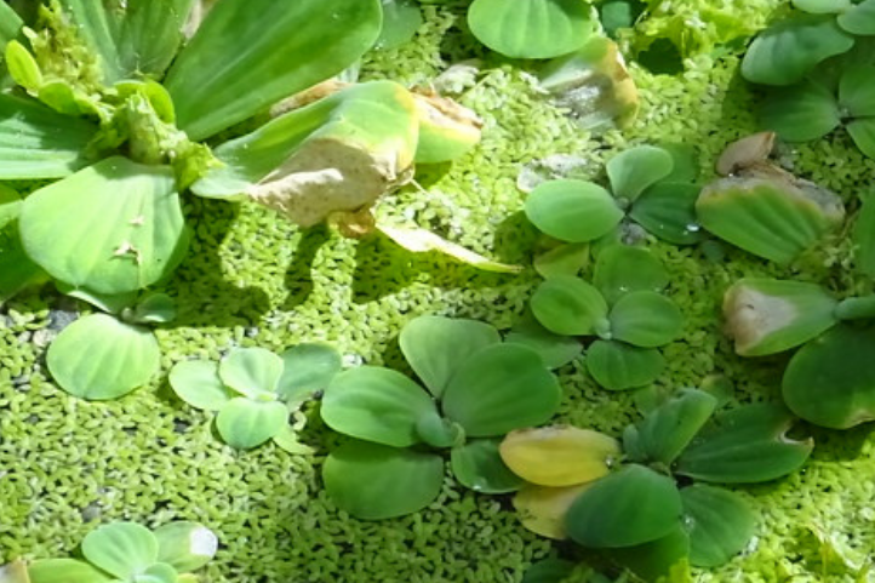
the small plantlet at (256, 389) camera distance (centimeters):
60.5
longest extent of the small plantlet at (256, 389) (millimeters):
37
